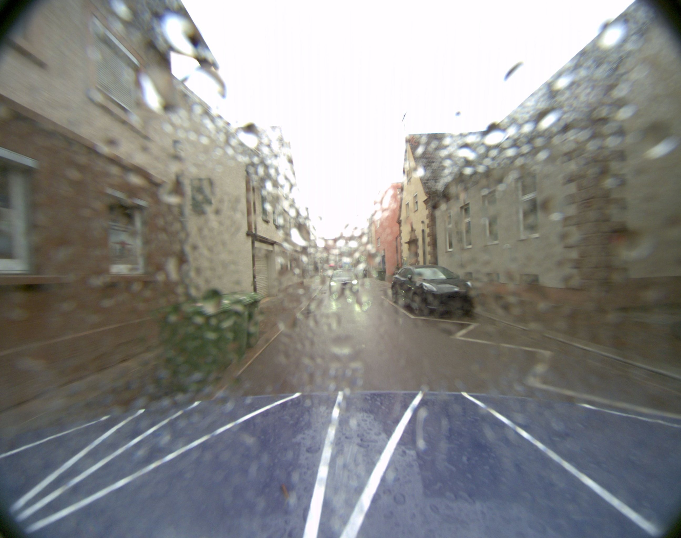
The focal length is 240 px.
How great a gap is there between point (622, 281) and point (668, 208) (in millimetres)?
2258

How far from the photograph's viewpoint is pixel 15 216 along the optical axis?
9.57 ft

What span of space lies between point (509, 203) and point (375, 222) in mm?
35252

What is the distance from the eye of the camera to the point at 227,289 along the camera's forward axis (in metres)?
10.2

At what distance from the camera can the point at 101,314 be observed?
3.82 m

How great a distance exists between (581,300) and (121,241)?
36.3 ft

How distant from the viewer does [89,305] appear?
3639 millimetres

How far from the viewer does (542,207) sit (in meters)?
7.76

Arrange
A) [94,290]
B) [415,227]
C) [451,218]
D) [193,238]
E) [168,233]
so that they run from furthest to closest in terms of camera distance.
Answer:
[415,227]
[451,218]
[193,238]
[168,233]
[94,290]

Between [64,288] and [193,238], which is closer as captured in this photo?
[64,288]

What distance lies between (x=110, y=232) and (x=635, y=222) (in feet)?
39.0

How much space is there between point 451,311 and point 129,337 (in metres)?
7.16

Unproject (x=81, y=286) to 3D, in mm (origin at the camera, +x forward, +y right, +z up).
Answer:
(3525, -3843, -221)

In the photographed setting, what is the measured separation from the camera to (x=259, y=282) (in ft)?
40.4

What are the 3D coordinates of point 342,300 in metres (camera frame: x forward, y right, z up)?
(11.90, 0.04, -1.45)

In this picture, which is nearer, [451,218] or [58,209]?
[58,209]

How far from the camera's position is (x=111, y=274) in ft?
13.6

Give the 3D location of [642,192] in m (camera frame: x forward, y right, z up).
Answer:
(6.21, 7.80, 2.05)

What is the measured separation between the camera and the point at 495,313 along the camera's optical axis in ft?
34.4

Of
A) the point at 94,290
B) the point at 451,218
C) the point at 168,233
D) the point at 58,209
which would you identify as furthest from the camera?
the point at 451,218

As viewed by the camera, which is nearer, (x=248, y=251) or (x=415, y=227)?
(x=248, y=251)

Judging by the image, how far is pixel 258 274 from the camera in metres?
12.3

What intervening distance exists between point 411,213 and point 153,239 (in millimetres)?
18833
